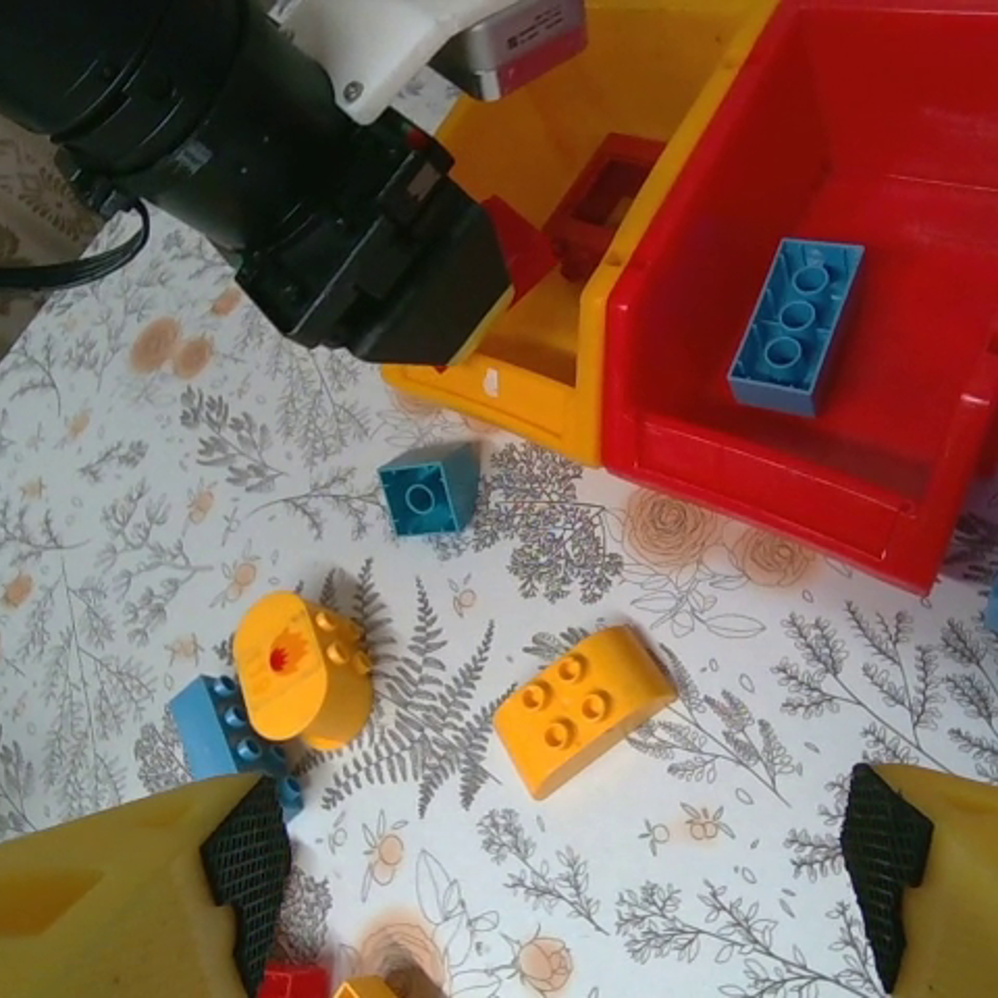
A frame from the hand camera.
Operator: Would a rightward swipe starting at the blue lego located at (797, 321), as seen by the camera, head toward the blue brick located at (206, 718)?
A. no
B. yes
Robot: A
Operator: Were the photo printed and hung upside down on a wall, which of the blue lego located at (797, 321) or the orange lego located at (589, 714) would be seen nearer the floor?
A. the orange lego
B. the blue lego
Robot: B
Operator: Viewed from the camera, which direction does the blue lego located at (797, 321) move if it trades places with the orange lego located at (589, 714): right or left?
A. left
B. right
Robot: A
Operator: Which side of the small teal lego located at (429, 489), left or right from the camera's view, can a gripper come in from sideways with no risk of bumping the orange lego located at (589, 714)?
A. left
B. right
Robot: A
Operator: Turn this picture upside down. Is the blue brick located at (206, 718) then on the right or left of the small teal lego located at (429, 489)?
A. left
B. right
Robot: B
